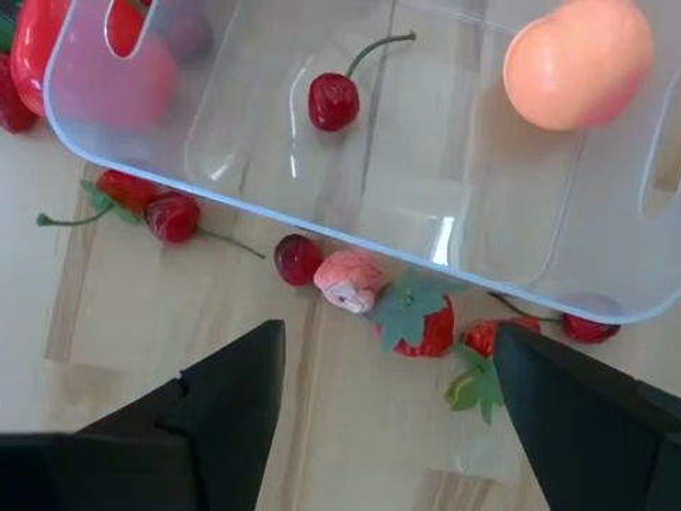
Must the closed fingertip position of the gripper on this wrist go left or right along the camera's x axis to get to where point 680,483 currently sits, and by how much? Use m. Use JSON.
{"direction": "right", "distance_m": 0.028}

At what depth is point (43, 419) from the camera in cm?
20.7

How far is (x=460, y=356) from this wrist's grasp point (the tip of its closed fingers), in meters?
0.103

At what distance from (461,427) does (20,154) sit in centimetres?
24.1

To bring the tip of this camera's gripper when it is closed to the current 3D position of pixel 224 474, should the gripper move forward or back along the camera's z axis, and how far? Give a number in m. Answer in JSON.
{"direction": "back", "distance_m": 0.040}

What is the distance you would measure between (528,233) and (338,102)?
0.339ft

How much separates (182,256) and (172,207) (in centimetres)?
2.5

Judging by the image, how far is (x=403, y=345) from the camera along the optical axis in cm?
17.9

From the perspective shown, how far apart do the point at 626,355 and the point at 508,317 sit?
5.5cm

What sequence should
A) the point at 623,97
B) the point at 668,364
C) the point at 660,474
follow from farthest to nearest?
1. the point at 668,364
2. the point at 623,97
3. the point at 660,474

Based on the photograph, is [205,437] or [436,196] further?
[436,196]

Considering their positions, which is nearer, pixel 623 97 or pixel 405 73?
pixel 623 97

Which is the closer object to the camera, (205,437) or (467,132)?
(205,437)

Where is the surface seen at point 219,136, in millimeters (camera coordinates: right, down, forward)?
(-57, -55, 216)

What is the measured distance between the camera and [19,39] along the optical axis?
17.2 cm

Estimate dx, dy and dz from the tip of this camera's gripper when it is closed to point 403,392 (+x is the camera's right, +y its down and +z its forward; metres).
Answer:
(0.016, 0.041, 0.094)

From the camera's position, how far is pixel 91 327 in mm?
210

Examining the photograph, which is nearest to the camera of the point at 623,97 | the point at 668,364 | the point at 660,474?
the point at 660,474

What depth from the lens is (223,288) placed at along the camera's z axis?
0.210m

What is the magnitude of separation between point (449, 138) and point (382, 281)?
74 millimetres

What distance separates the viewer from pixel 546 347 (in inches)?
3.47

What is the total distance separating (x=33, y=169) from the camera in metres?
0.218

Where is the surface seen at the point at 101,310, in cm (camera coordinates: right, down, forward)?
(-10.9, 2.5, 21.1)

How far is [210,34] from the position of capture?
0.720ft

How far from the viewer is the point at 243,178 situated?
0.214 metres

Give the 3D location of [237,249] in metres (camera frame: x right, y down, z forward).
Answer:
(-0.047, -0.003, 0.211)

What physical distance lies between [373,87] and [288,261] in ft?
0.304
